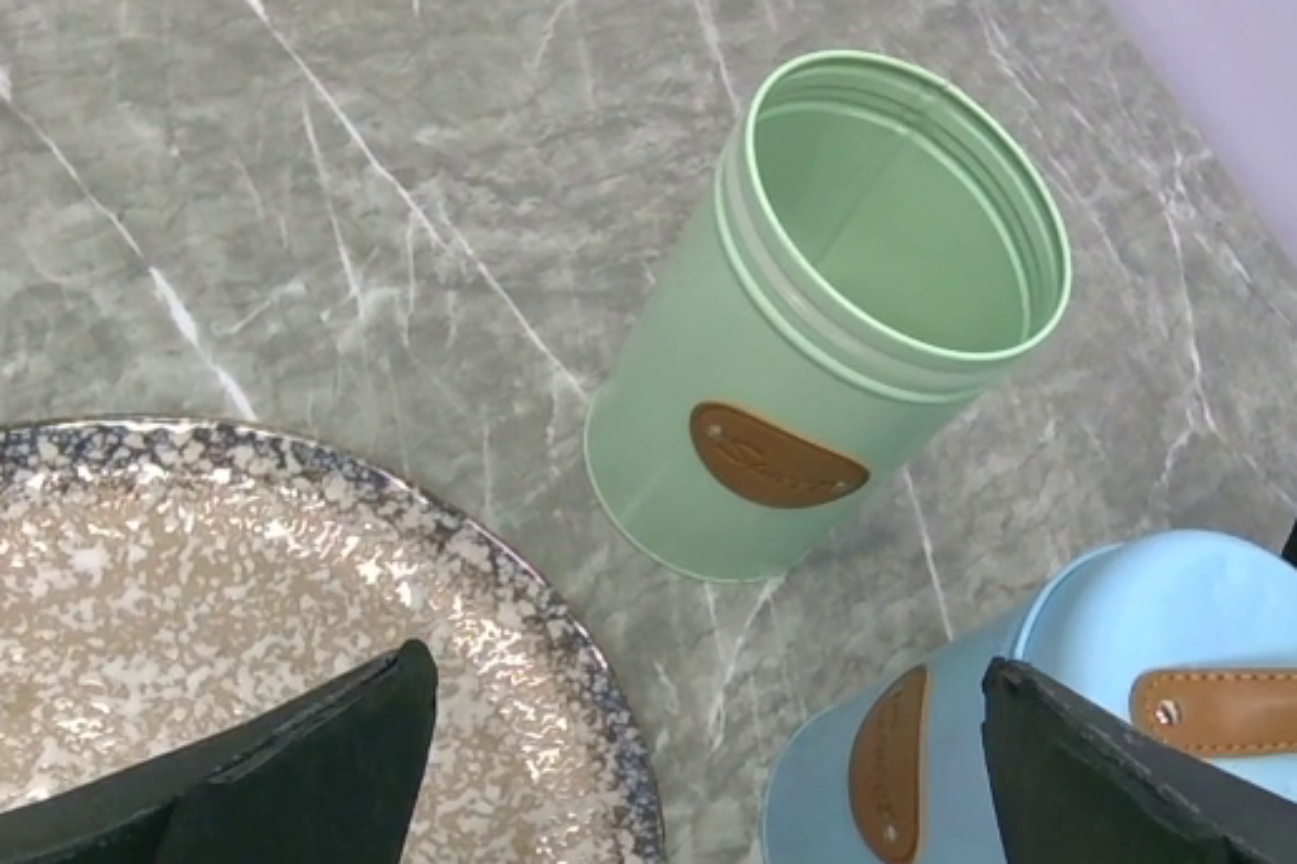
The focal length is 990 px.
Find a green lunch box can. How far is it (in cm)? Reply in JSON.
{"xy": [867, 263], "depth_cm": 35.3}
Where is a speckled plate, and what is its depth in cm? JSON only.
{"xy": [157, 578], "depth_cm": 29.0}
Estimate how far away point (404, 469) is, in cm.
34.4
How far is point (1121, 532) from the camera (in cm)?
47.9
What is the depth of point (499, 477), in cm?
35.8
